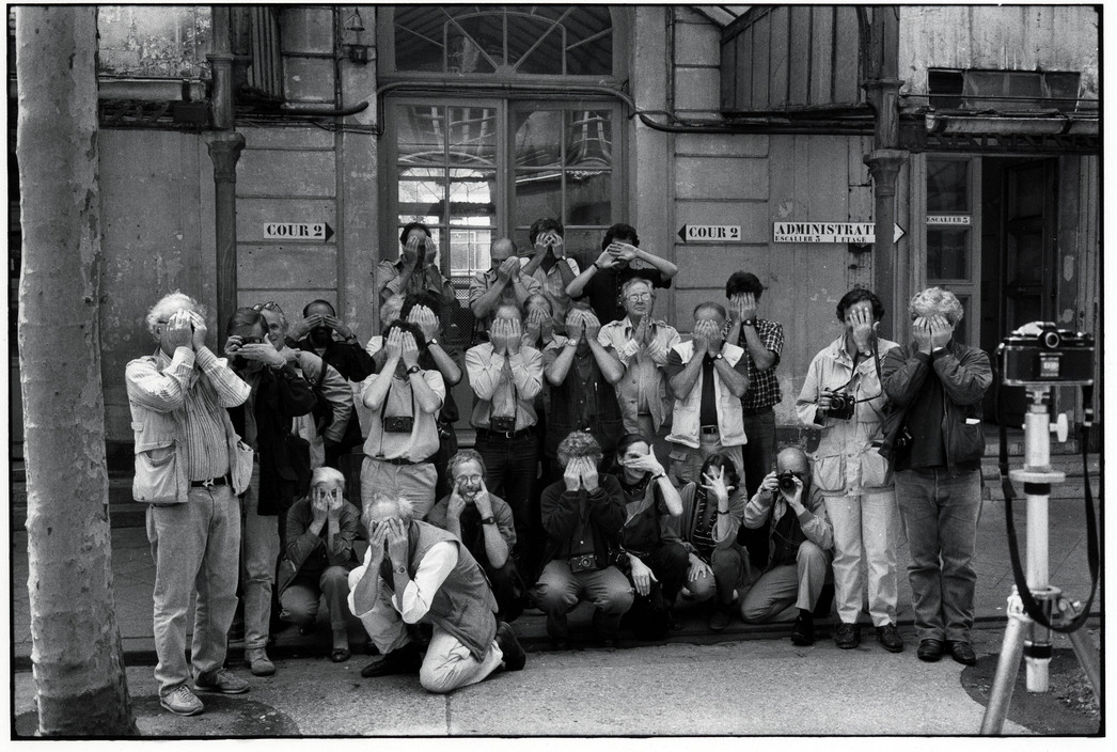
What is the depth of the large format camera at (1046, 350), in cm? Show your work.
Opposite edges: (996, 354), (1094, 352)
Actual size ~ 33.6 cm
Apparent size = sqrt((1094 - 996)**2 + (354 - 352)**2) = 98 px
Focal length ~ 1220 px
Distance = focal length * actual size / apparent size = 1220 * 33.6 / 98 = 418.3 cm
